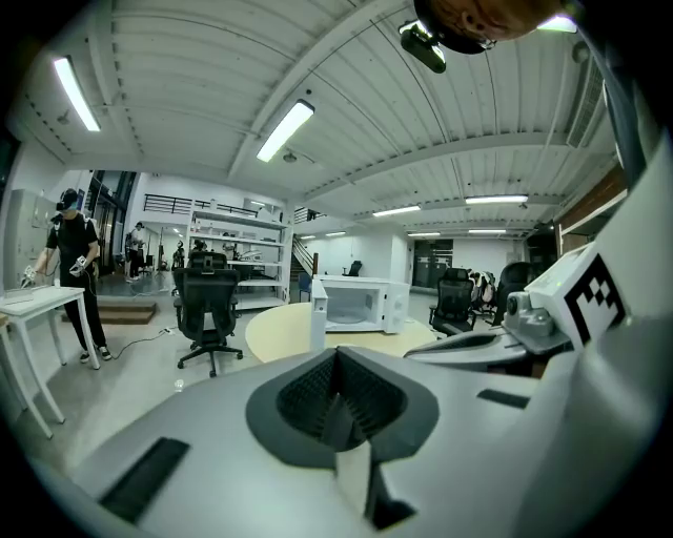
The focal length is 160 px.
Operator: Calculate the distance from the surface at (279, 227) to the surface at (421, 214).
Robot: Roughly 421 centimeters
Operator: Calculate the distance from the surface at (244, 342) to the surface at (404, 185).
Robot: Roughly 410 centimeters
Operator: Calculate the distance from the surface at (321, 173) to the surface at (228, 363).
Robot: Roughly 345 centimeters
